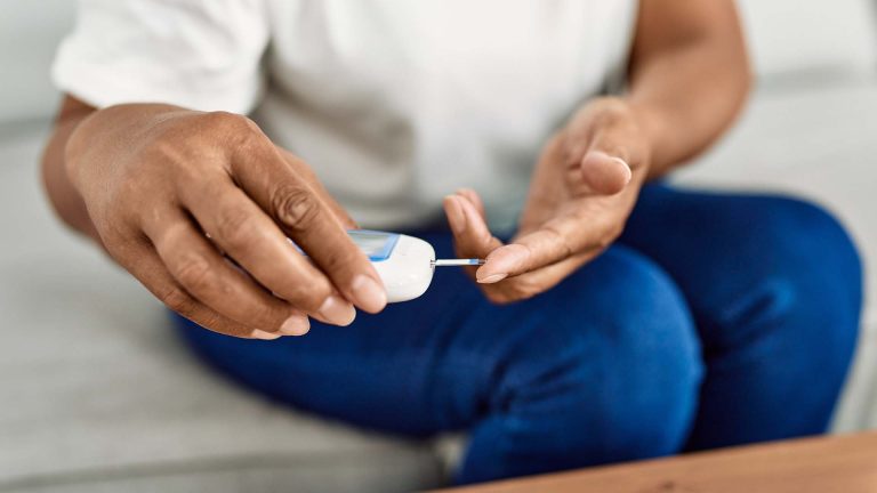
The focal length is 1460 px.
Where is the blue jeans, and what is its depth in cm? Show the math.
Pixel: (600, 345)
Edges: (217, 368), (857, 305)
Size in pixels = √((857 − 217)² + (368 − 305)²) = 643 px
Real size ≈ 36.0 cm
Depth = focal length × real size ÷ size in pixels = 1460 × 36.0 ÷ 643 = 81.7 cm
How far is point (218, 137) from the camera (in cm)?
57.3
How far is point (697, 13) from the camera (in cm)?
94.1
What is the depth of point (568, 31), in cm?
87.6
